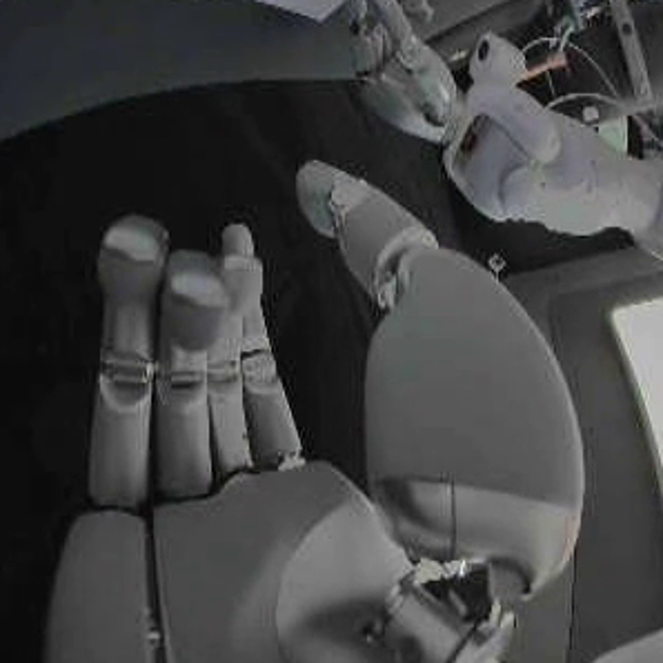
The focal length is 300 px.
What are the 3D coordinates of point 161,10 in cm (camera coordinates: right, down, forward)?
(-12.0, -18.4, 14.1)

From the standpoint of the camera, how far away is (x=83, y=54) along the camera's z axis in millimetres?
126

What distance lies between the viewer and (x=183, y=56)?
21.7cm

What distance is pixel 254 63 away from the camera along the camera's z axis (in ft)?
1.060

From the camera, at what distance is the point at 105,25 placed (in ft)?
0.390

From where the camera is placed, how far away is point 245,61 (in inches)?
12.02

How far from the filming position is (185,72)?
0.247 m

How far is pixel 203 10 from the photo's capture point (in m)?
0.169

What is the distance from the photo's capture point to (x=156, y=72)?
21.3 centimetres

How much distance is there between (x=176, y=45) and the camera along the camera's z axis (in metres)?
0.194
